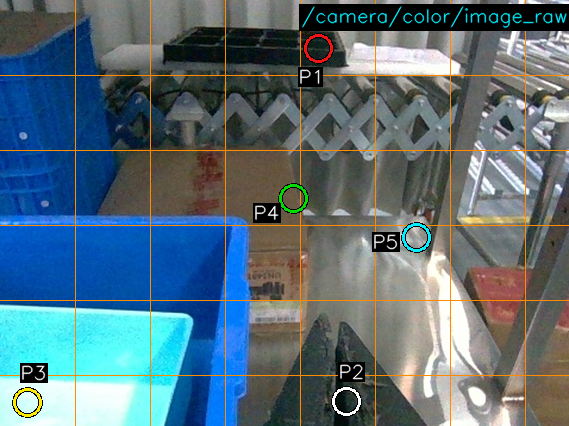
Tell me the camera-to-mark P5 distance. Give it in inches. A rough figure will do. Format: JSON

{"value_in": 44}

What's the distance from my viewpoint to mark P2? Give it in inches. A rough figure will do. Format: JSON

{"value_in": 3}

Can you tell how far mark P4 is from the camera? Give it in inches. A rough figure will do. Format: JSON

{"value_in": 37}

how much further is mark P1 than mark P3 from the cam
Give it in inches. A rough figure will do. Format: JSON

{"value_in": 29}

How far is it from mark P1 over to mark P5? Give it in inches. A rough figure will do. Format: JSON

{"value_in": 21}

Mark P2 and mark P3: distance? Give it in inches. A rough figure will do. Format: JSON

{"value_in": 21}

